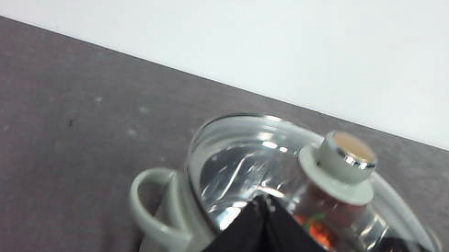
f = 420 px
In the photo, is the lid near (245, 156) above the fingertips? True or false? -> True.
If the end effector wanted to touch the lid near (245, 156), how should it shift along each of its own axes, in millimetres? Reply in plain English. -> Go 19 mm left, 104 mm down and 264 mm forward.
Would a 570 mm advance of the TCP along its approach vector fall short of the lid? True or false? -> false
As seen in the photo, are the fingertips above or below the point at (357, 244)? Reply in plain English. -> The fingertips appear above the point at (357, 244) in the photo.
